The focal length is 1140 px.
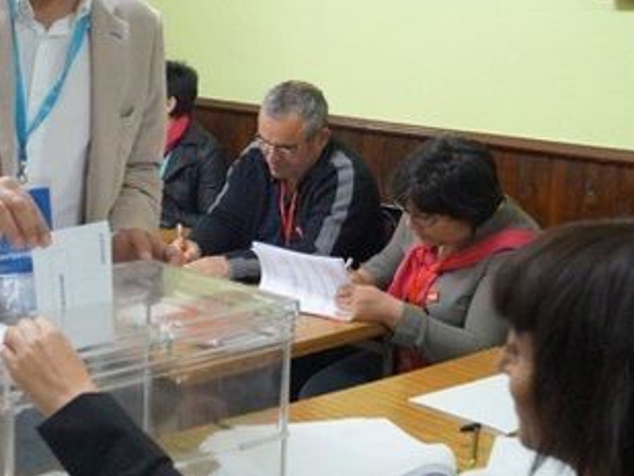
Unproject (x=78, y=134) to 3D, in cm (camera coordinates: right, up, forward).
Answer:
(-35, 15, 166)

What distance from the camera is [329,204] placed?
3258 millimetres

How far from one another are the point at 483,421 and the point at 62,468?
0.87 meters

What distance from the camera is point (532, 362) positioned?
41.0 inches

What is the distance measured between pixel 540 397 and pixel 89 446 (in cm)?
41

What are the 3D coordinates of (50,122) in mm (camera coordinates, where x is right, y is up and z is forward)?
(-388, 168, 1628)

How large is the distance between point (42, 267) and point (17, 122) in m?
0.41

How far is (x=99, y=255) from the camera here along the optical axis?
1285 mm

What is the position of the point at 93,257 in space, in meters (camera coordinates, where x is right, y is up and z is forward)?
(-0.25, -0.02, 1.28)

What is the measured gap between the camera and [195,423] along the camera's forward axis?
1.43 metres

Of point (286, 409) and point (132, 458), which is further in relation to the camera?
point (286, 409)

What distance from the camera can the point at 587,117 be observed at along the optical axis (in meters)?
3.14

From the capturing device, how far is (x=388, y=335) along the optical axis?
2658 millimetres

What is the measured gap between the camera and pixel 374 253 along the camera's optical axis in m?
3.40

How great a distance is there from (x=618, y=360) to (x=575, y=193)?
2.24 meters

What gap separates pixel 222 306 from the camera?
55.9 inches

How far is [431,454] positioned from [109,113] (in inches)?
26.1

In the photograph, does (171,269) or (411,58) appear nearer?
(171,269)

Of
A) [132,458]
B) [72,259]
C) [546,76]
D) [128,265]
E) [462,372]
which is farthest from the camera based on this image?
[546,76]

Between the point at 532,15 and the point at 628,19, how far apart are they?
0.28 m

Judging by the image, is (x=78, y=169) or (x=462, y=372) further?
(x=462, y=372)

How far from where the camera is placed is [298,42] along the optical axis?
12.7ft

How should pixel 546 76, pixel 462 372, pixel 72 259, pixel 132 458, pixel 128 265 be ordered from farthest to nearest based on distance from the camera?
pixel 546 76
pixel 462 372
pixel 128 265
pixel 72 259
pixel 132 458
